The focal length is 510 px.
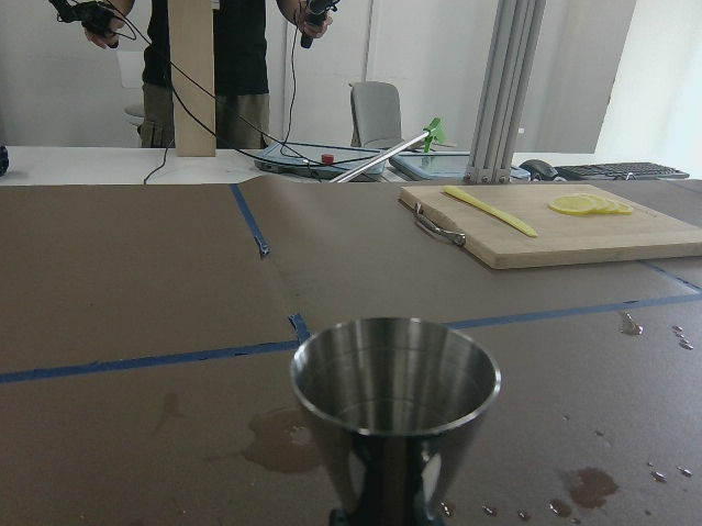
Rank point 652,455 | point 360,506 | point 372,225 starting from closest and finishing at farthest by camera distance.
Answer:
point 360,506 → point 652,455 → point 372,225

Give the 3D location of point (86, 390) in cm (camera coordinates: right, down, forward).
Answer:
(-15.4, 7.4, 29.6)

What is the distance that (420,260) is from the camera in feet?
1.672

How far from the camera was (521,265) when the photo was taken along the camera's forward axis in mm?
506

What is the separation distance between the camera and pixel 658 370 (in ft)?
1.197

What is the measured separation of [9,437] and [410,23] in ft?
8.772

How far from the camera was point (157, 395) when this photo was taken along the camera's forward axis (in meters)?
0.297

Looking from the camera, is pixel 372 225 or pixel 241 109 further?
pixel 241 109

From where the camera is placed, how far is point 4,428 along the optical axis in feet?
0.867

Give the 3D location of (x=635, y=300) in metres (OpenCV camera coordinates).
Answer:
(0.261, 0.034, 0.469)

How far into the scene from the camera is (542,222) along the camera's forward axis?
600mm

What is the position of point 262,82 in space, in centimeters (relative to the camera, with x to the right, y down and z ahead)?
(-28.3, -57.3, 162.8)

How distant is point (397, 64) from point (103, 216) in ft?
7.680

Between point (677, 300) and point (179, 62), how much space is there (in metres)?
1.071

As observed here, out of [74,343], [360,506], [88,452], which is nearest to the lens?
[360,506]

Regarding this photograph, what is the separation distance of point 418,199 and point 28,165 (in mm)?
860

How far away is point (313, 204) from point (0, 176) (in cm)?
69.7

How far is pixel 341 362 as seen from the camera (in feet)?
0.643

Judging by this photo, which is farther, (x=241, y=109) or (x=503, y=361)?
(x=241, y=109)

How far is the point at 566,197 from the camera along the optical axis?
67.6cm

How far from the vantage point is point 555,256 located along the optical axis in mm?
518

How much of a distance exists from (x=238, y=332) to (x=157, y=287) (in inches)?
3.83

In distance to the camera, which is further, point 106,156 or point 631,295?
point 106,156
